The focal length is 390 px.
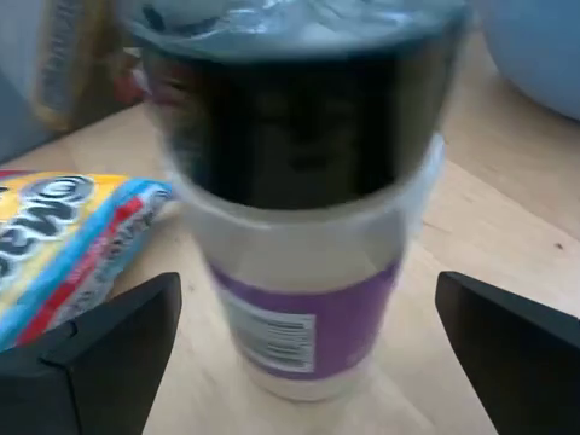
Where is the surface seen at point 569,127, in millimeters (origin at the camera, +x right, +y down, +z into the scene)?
(136, -44, 196)

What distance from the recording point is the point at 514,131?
19.7cm

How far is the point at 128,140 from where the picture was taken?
0.674ft

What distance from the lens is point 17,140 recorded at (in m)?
0.194

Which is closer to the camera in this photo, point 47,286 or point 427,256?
point 47,286

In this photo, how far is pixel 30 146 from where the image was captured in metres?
0.200

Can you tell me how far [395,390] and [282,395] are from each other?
35 millimetres

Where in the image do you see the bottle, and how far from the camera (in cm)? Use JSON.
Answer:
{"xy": [303, 332], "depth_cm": 8.0}

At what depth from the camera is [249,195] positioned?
2.09 inches

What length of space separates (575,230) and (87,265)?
179 millimetres

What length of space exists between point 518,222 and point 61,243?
0.548ft

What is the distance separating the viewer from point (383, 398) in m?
0.119

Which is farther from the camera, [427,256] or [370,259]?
[427,256]

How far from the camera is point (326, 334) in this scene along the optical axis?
8.1 centimetres

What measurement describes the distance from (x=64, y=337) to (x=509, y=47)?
195mm

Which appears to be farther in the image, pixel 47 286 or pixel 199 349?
pixel 199 349

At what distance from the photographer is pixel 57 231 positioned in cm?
11.4

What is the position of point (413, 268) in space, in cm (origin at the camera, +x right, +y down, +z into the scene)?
(4.6, 1.9, 14.8)
